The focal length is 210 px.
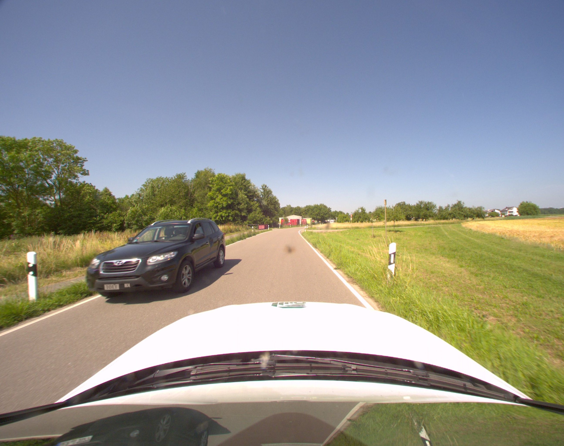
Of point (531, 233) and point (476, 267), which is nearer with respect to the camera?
point (476, 267)

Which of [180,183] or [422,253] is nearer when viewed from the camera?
[422,253]

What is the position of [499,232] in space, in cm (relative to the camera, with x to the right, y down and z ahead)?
(2223, 111, 2201)

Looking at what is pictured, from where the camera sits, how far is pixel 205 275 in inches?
233

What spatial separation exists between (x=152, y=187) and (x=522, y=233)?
189 feet

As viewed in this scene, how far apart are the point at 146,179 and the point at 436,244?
6155 cm

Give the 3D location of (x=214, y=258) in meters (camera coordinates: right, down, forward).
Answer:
(-2.33, 1.17, 6.84)

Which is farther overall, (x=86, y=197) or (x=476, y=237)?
(x=86, y=197)

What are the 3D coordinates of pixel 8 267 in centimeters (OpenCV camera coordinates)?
(-917, 150, 698)

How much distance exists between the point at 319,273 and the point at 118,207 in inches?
1965

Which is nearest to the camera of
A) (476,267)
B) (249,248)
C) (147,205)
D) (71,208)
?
(476,267)

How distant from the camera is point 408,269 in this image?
8.96 meters

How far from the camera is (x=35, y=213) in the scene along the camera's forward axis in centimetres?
3562

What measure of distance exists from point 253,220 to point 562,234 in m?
42.5

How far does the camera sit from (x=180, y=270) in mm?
5200

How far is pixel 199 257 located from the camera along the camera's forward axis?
19.1 ft

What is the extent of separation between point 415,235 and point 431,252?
17.6m

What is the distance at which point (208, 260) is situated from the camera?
6285 millimetres

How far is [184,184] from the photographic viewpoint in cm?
4602

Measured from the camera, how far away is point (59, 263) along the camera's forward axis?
28.1ft

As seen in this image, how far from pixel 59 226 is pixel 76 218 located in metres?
8.77

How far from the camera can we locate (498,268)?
8478mm

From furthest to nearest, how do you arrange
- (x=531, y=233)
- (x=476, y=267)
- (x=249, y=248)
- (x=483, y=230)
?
(x=483, y=230) → (x=531, y=233) → (x=249, y=248) → (x=476, y=267)
